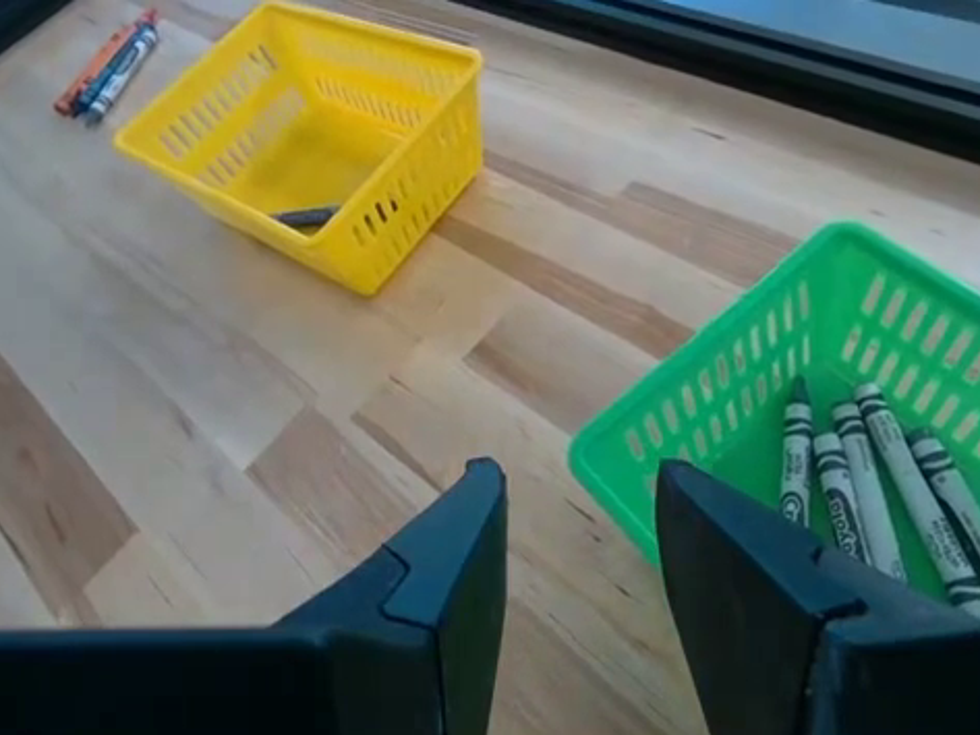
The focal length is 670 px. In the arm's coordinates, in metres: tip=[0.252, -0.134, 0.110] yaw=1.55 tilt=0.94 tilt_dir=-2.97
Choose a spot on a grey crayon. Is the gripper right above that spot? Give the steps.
Grey crayon: pixel (935, 462)
Going straight down, the gripper lands at: (661, 632)
Offset right in the picture ≈ 0.088 m
Offset up in the picture ≈ 0.042 m
Picture right, in the arm's axes = (cos(yaw), sin(yaw)) = (cos(1.55), sin(1.55)) = (0.021, 1.000)
Picture up, in the arm's axes = (-sin(yaw), cos(yaw)) = (-1.000, 0.021)
Move = offset right × picture right + offset up × picture up = 0.088 × (0.021, 1.000) + 0.042 × (-1.000, 0.021) = (-0.040, 0.089) m
Goal = tip + move = (0.252, -0.134) + (-0.040, 0.089) = (0.212, -0.045) m
Distance to move = √((-0.040)² + 0.089²) = 0.098 m
Lined up (within 0.02 m)? 0.098 ≥ 0.02, so no
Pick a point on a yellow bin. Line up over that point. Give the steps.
Yellow bin: pixel (318, 116)
Going straight down, the gripper lands at: (661, 632)
Offset right in the picture ≈ -0.160 m
Offset up in the picture ≈ 0.278 m
Picture right, in the arm's axes = (cos(yaw), sin(yaw)) = (cos(1.55), sin(1.55)) = (0.021, 1.000)
Picture up, in the arm's axes = (-sin(yaw), cos(yaw)) = (-1.000, 0.021)
Move = offset right × picture right + offset up × picture up = -0.160 × (0.021, 1.000) + 0.278 × (-1.000, 0.021) = (-0.281, -0.154) m
Goal = tip + move = (0.252, -0.134) + (-0.281, -0.154) = (-0.029, -0.288) m
Distance to move = √((-0.281)² + (-0.154)²) = 0.320 m
Lined up before the move (within 0.02 m)? 0.320 ≥ 0.02, so no
